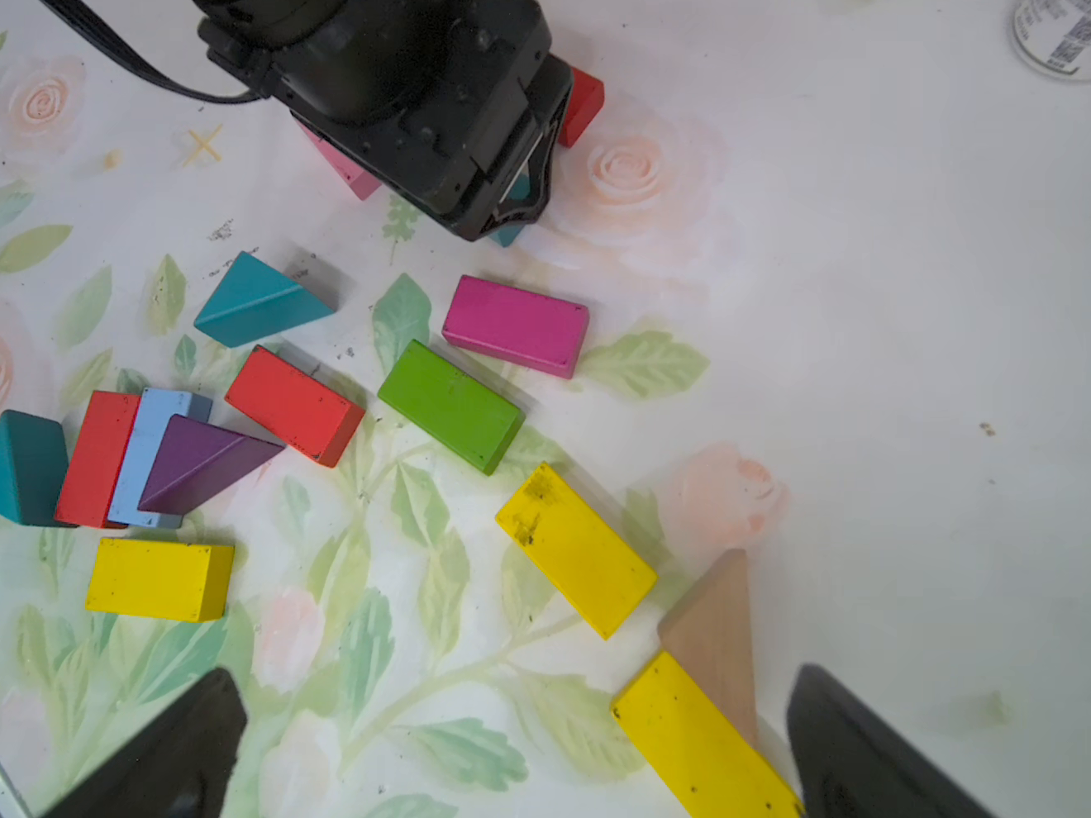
How long is the short yellow block located at [165, 581] from one end to the other? I need it in cm. Just the number.

6.3

What distance is the short yellow block located at [165, 581] from the camera at? I need it in cm. Just the number.

24.3

how far is it the red block located at [275, 395] to the light blue block located at [159, 401]
I need it in cm. Just the number.

6.1

Guess how far the red block located at [275, 395] is from the lens. I need it in cm. Just the number.

25.4

I'm curious how long the red block located at [275, 395] is. I need it in cm. Just the number.

6.2

